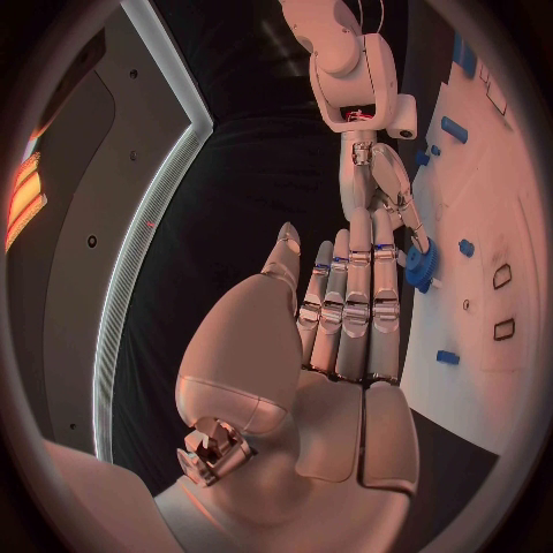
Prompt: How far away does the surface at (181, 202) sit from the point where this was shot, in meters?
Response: ~1.024 meters.

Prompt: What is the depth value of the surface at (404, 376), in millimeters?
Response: ~176 millimeters.

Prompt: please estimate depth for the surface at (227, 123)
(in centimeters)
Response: ~121.5 centimeters.

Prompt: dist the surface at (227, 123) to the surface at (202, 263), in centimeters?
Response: ~123.8 centimeters.

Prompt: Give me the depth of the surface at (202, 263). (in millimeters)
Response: ~787 millimeters.

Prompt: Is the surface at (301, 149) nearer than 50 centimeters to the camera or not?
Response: No.

